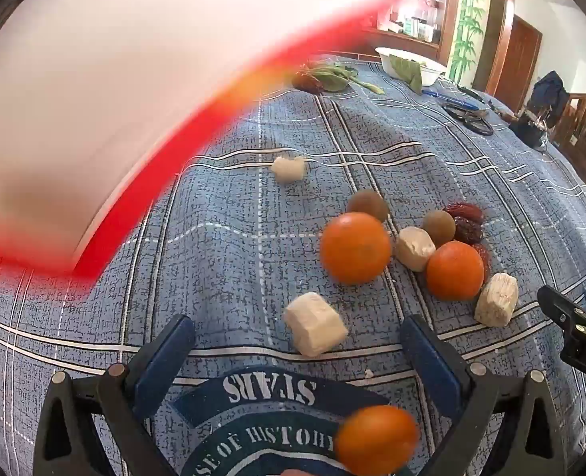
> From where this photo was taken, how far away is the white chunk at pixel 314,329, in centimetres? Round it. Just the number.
9
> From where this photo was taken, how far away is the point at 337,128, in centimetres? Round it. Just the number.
22
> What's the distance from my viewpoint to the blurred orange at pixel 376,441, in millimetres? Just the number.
58
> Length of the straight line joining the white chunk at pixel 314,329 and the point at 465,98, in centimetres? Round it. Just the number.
55
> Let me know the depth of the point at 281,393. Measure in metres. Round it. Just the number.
0.08
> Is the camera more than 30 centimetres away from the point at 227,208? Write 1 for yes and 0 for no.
0
